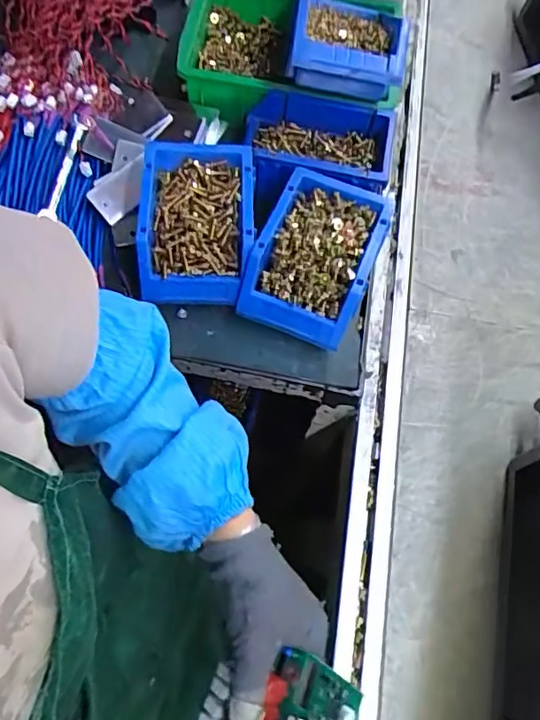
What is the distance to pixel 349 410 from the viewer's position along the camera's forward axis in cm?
55.5

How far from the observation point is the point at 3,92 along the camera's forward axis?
602 millimetres

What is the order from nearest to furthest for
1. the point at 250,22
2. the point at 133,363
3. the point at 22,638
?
the point at 22,638 → the point at 133,363 → the point at 250,22

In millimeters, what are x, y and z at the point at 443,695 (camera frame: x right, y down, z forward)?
(140, 271, 445)

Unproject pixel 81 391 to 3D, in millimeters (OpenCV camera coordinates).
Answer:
(-134, 22, 393)

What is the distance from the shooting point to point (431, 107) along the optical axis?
69.6cm

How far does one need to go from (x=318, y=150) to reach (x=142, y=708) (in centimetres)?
58.0

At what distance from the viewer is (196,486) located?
39.4 cm

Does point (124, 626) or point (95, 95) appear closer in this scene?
point (124, 626)

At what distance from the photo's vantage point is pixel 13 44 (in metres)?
0.621

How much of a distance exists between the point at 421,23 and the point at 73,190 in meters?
0.549

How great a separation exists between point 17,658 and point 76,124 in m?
0.526

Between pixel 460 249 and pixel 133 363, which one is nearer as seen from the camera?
pixel 133 363

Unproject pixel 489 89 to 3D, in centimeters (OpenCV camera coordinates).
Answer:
(28.3, -34.9, 71.2)

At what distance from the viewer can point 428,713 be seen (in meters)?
0.439

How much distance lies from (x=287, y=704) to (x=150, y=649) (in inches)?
6.80

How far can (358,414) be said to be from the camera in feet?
1.784

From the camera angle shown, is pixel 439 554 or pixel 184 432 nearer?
pixel 184 432

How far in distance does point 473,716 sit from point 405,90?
0.709 metres

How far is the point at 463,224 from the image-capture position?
64.3cm

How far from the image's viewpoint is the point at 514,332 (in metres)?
0.586

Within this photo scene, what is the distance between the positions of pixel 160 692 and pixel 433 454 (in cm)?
33.4

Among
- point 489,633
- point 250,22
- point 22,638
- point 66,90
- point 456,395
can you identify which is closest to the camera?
point 22,638
